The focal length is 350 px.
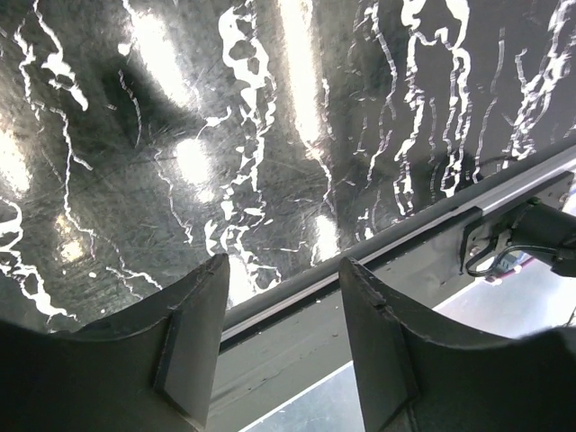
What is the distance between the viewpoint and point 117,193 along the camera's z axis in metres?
0.201

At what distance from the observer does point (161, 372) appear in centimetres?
7.2

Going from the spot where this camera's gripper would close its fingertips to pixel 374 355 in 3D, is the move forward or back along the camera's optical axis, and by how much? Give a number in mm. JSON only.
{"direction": "back", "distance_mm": 54}

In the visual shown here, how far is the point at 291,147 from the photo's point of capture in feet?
0.797

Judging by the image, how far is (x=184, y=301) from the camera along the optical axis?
0.300 ft

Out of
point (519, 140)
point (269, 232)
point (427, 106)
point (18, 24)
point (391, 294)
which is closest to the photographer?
point (391, 294)

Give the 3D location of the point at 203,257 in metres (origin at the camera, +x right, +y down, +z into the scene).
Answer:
(-0.061, 0.027, 0.250)

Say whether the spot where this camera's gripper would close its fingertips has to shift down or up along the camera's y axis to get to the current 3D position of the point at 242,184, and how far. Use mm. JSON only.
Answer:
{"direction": "up", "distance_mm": 43}

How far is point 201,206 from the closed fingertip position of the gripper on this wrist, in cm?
10.3

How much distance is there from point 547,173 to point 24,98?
530mm

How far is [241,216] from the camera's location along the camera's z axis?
0.819ft

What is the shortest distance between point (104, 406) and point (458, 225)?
401 millimetres

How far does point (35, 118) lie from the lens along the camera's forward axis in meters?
0.167

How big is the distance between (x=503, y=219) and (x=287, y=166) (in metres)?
0.310

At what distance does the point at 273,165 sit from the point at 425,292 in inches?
10.79

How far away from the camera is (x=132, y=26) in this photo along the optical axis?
169mm

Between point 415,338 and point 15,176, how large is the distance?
199mm

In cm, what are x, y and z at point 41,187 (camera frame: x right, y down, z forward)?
(-13.0, -1.7, 18.2)

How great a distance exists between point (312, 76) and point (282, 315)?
20.4 cm

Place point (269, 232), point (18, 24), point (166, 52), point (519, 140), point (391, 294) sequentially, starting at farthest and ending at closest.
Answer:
point (519, 140)
point (269, 232)
point (166, 52)
point (18, 24)
point (391, 294)

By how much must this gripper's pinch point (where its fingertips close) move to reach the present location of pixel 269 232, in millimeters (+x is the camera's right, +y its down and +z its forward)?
(-13, -9, 119)

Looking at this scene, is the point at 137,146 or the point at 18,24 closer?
the point at 18,24

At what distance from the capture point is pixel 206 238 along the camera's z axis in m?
0.244

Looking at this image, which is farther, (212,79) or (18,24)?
(212,79)

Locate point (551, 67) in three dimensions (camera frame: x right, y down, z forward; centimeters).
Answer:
(26.1, -15.1, 34.6)

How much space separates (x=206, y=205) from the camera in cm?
23.2
